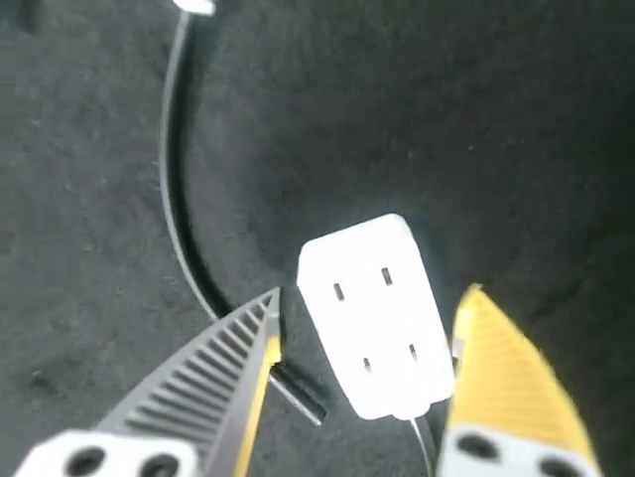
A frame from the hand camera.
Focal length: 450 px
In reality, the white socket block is 0.03 metres wide.
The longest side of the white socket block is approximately 0.05 metres.
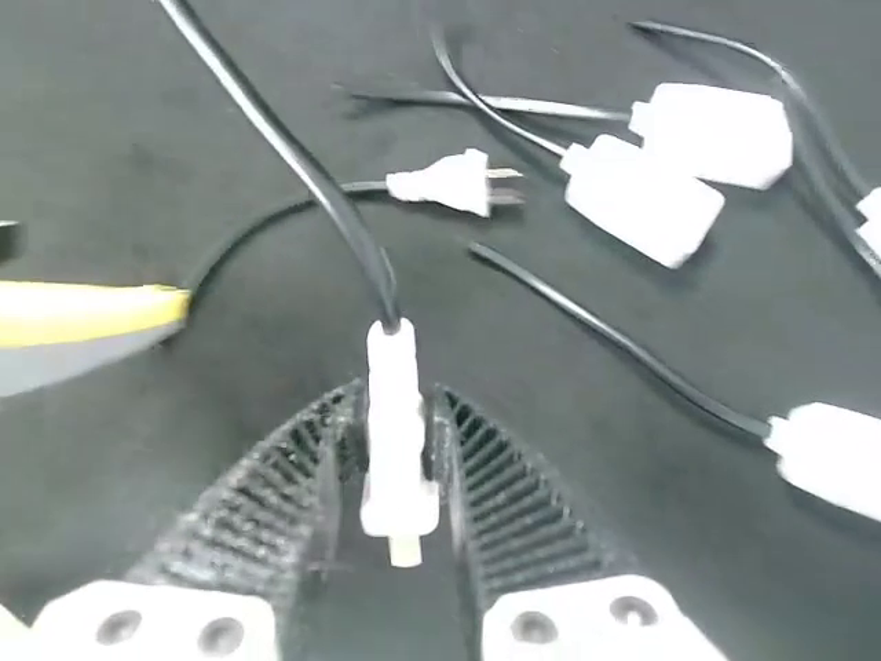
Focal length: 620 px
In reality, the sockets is 0.03 metres wide.
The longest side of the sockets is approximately 0.06 metres.
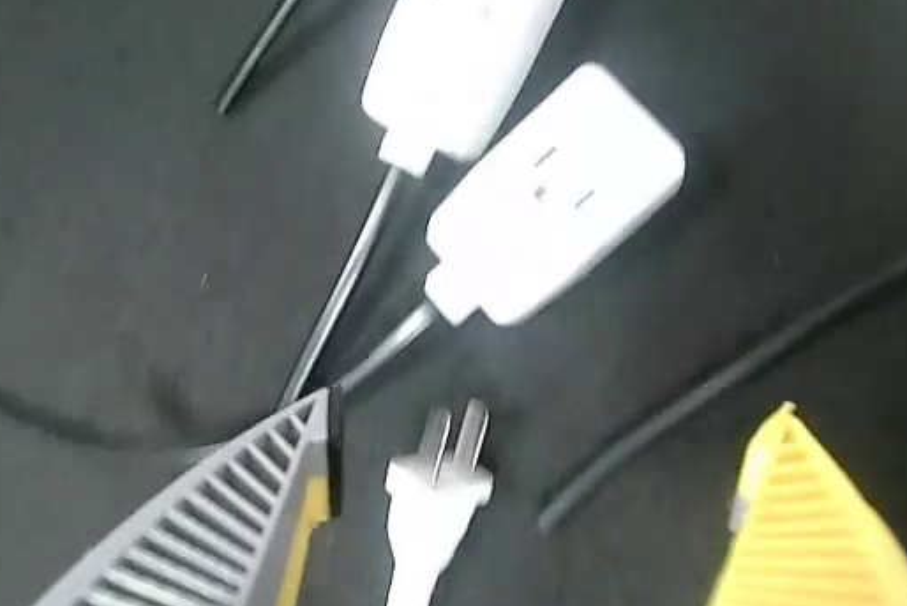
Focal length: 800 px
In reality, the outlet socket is 0.03 metres wide.
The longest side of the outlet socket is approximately 0.06 metres.
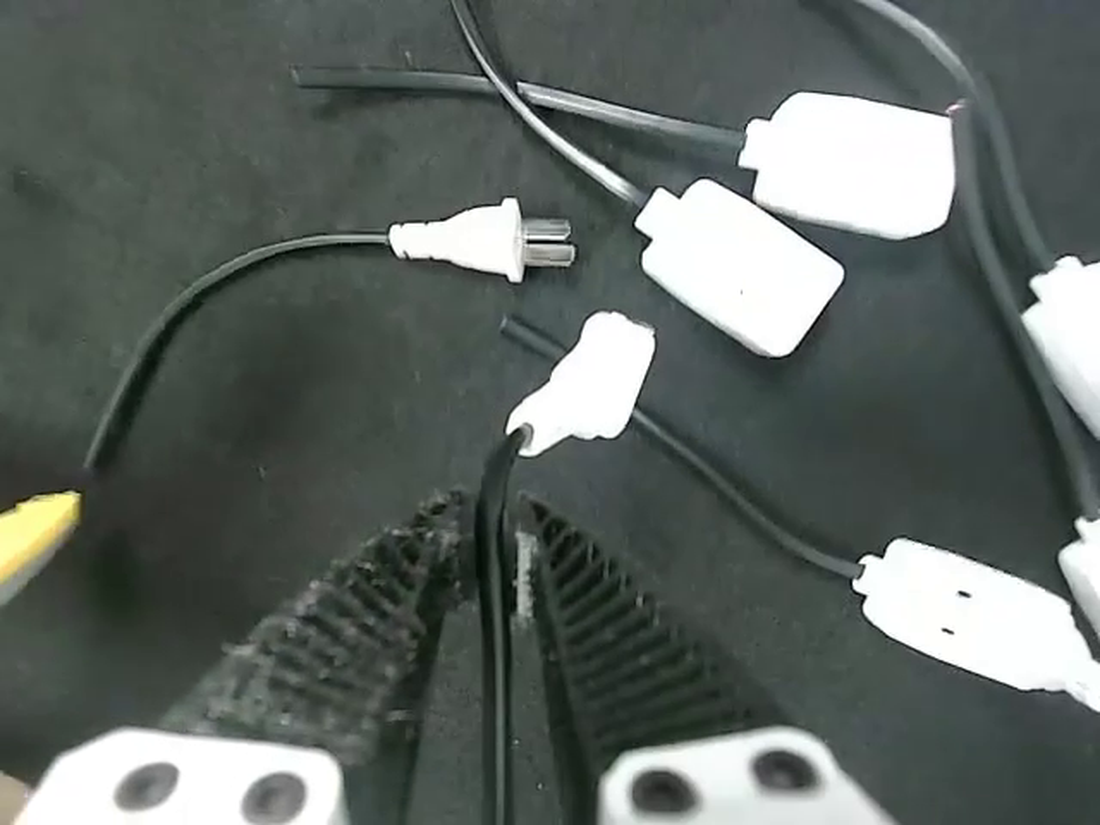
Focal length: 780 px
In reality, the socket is 0.03 metres wide.
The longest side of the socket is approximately 0.06 metres.
